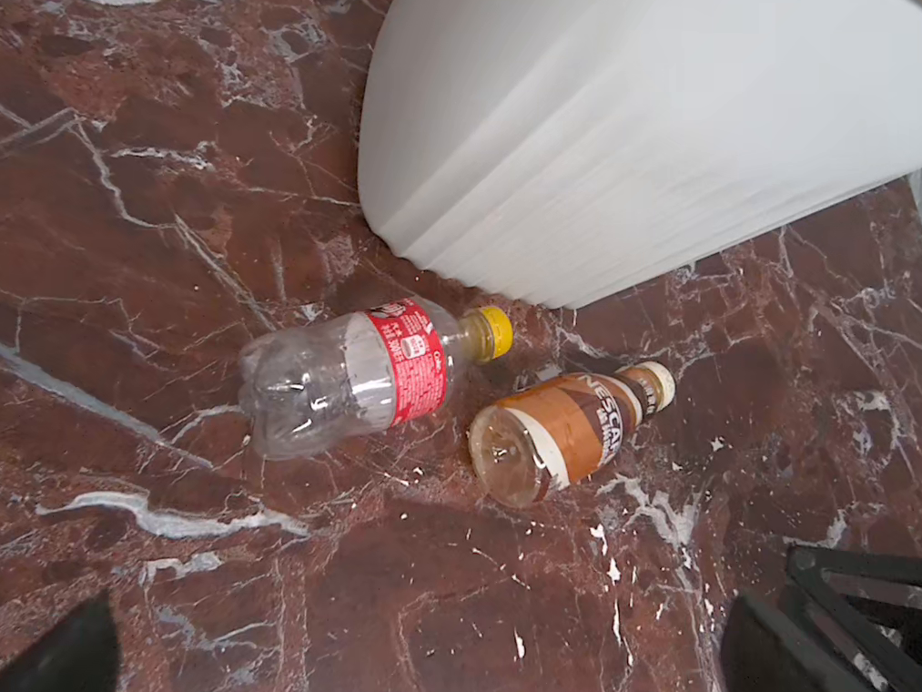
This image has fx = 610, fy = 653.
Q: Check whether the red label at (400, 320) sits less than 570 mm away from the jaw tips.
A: yes
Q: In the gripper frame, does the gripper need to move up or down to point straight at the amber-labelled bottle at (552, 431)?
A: down
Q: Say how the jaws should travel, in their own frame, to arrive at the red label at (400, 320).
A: 6 mm to the left; 73 mm down; 221 mm forward
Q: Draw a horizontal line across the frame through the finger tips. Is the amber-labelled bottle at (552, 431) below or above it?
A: above
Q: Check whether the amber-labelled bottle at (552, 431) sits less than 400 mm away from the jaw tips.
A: yes
